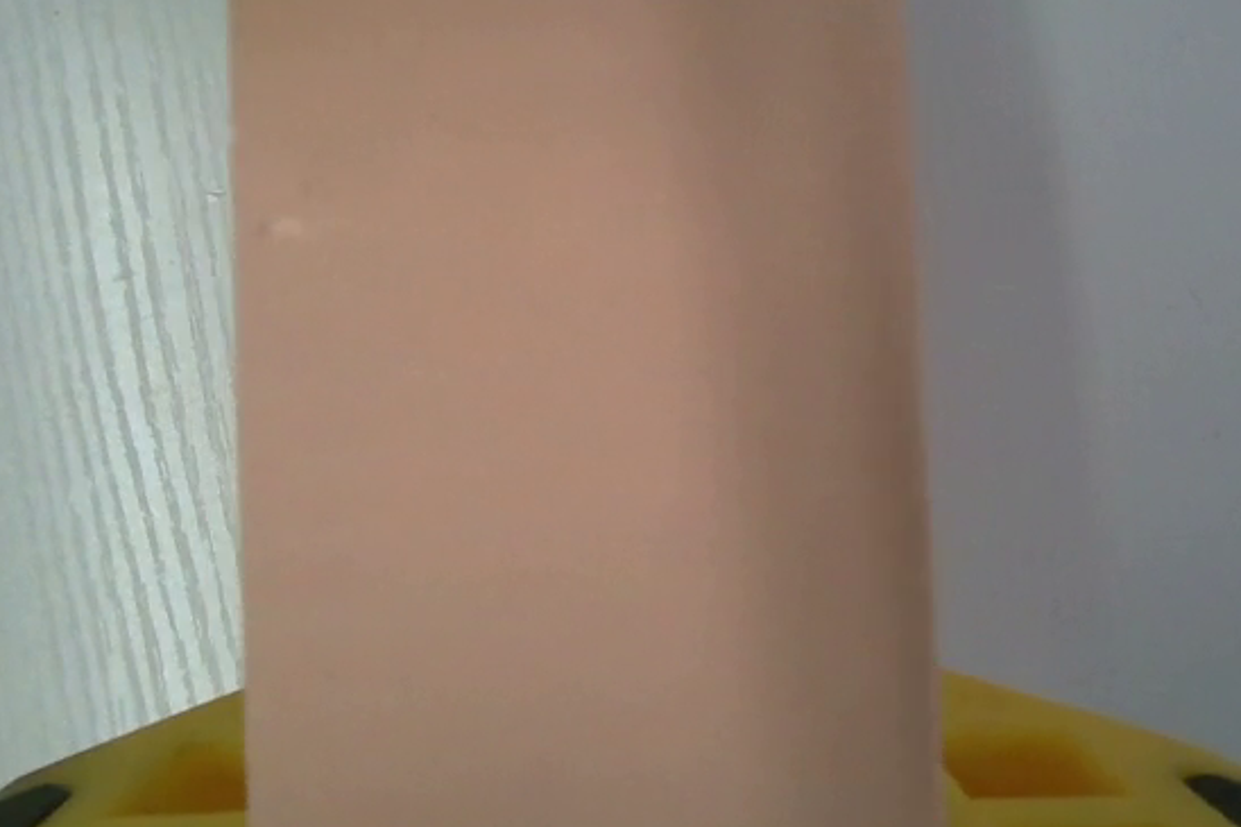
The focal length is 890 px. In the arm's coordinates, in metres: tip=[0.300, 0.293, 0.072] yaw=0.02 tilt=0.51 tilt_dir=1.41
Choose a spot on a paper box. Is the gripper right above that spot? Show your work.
Paper box: at (571, 372)
Going straight down, the gripper lands at: (620, 682)
Error right in the image ≈ -0.007 m
Error up in the image ≈ 0.032 m
Image right, in the arm's axes = (cos(yaw), sin(yaw)) = (cos(0.02), sin(0.02)) = (1.000, 0.020)
Image up, in the arm's axes = (-sin(yaw), cos(yaw)) = (-0.020, 1.000)
Move = error right · image right + error up · image up = -0.007 · (1.000, 0.020) + 0.032 · (-0.020, 1.000) = (-0.008, 0.032) m
Goal = tip + move = (0.300, 0.293) + (-0.008, 0.032) = (0.292, 0.325) m
Length of the move = √((-0.008)² + 0.032²) = 0.033 m
Lined up (within 0.02 m)? 0.033 ≥ 0.02, so no
